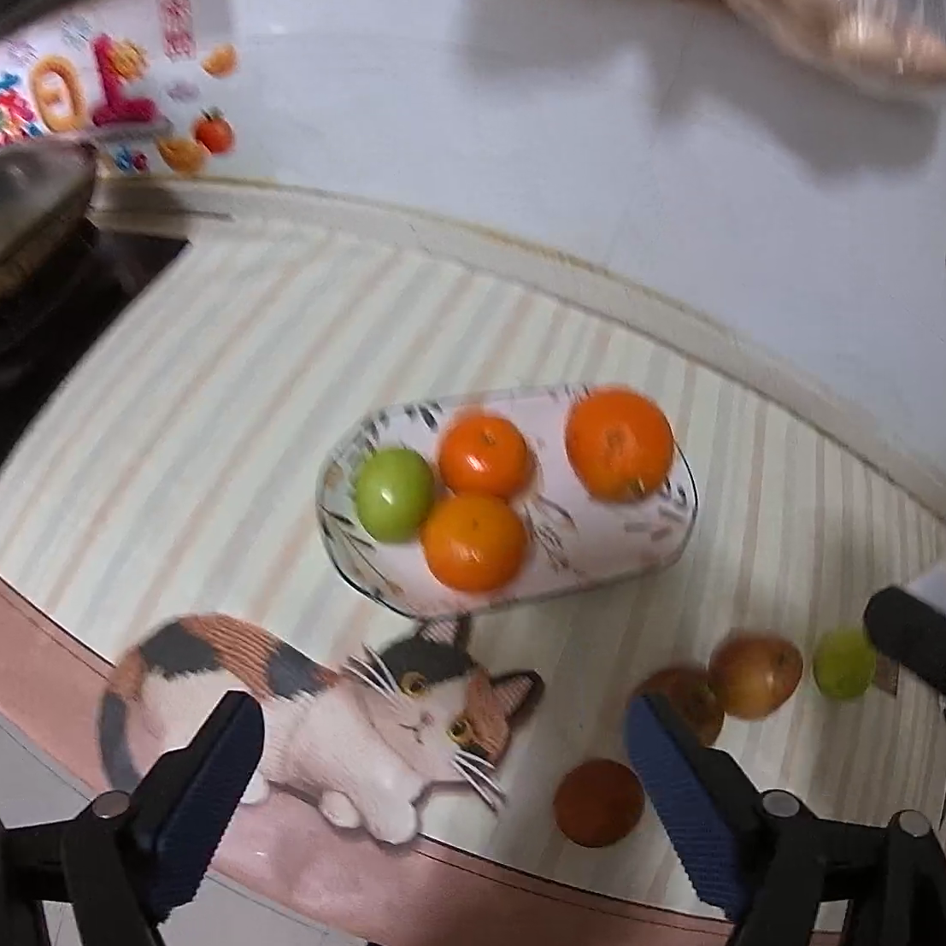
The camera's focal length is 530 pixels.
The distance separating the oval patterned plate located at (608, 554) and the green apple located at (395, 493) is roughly 0.159 metres.
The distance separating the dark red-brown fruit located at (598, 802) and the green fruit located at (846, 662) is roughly 0.237 metres.
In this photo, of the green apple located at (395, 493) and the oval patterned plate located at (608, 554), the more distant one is the oval patterned plate.
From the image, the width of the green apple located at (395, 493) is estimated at 0.052 metres.
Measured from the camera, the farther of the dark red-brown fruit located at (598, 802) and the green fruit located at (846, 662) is the green fruit.
